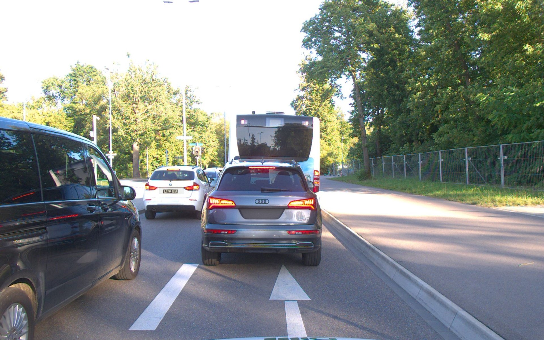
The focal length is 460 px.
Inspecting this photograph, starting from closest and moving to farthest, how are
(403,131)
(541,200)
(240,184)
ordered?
(240,184), (541,200), (403,131)

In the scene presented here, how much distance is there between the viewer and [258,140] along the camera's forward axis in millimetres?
12305

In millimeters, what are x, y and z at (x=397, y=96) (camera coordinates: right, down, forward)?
(10216, -5733, 38647)

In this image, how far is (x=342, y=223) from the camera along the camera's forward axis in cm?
1142

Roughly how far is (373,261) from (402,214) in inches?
210

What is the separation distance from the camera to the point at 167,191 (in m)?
13.1

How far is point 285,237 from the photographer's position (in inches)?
257

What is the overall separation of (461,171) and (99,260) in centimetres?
2750

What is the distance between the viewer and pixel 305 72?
141 ft

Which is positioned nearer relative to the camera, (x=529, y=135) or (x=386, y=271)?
(x=386, y=271)

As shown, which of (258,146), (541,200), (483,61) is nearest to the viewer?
(258,146)

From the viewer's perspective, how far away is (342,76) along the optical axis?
4537 cm

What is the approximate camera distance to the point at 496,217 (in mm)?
11401

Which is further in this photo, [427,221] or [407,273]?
[427,221]

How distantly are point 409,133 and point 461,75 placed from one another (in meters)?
9.97

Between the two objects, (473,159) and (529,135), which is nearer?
(529,135)

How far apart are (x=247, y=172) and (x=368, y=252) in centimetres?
289

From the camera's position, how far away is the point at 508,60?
21.5 meters

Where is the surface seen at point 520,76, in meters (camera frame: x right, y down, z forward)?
(12.51, -4.45, 23.41)

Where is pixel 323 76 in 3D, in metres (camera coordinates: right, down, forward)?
(3.95, -7.36, 38.76)

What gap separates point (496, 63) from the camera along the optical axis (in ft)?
74.3

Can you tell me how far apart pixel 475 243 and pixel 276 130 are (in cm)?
604

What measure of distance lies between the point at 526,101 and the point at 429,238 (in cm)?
1320
